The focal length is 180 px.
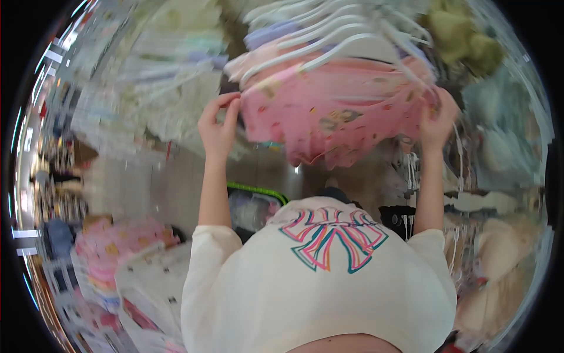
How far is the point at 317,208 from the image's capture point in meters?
0.346

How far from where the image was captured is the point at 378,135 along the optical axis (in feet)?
1.388

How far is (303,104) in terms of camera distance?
31.9cm

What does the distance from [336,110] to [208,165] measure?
0.270 metres

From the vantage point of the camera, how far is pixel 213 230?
309 millimetres

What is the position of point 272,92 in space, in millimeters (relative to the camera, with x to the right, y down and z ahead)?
(-20, -154, 279)

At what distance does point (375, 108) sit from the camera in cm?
31.8

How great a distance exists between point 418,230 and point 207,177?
47.5cm

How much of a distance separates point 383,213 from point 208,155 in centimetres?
96.6

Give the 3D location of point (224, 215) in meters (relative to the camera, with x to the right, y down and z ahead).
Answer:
(-0.119, 0.063, 0.344)

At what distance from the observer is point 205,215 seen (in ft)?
1.059

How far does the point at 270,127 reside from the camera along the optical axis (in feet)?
1.419

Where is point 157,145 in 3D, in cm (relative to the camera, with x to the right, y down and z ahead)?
(-67.3, -20.3, 77.0)

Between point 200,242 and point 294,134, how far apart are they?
0.344m

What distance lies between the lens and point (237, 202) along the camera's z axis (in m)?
1.229

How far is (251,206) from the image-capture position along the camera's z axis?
1152mm

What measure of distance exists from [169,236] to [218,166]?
0.865 m
